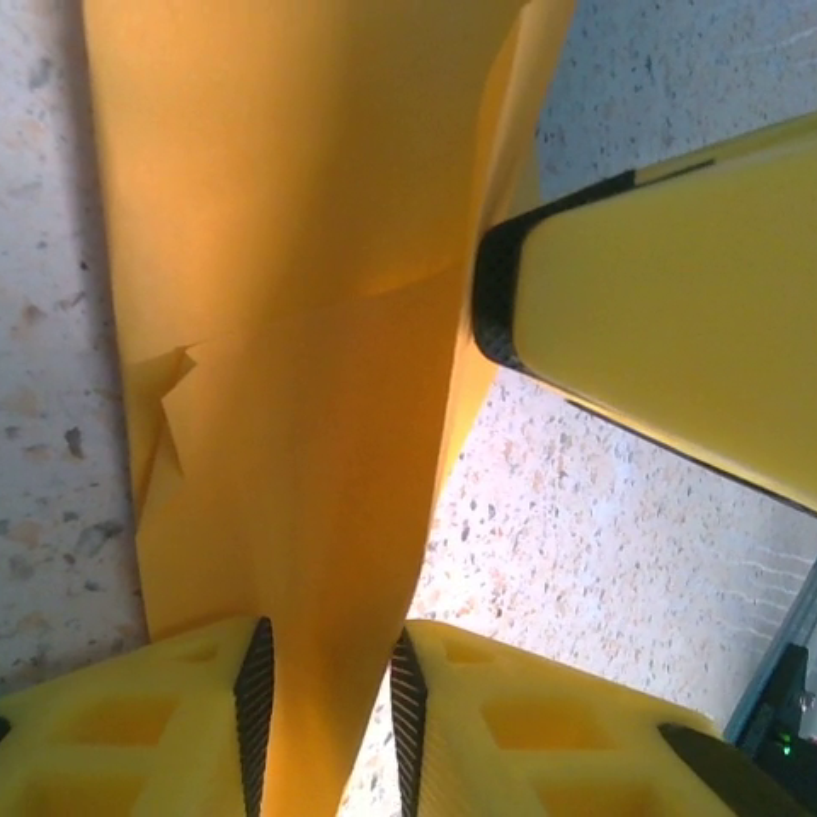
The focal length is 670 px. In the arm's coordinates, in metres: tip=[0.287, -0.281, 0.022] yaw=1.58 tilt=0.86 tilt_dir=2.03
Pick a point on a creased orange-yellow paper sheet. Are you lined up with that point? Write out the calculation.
Creased orange-yellow paper sheet: pixel (312, 160)
Going straight down, the gripper lands at: (284, 628)
Offset right in the image: about 0.004 m
Offset up in the image: about 0.068 m
Image right, in the arm's axes = (cos(yaw), sin(yaw)) = (cos(1.58), sin(1.58)) = (-0.009, 1.000)
Image up, in the arm's axes = (-sin(yaw), cos(yaw)) = (-1.000, -0.009)
Move = offset right * image right + offset up * image up = 0.004 * (-0.009, 1.000) + 0.068 * (-1.000, -0.009) = (-0.068, 0.003) m
Target = tip + move = (0.287, -0.281) + (-0.068, 0.003) = (0.219, -0.278) m
Length of the move = sqrt((-0.068)^2 + 0.003^2) = 0.068 m
Lined up (within 0.02 m)? 0.068 >= 0.02, so no
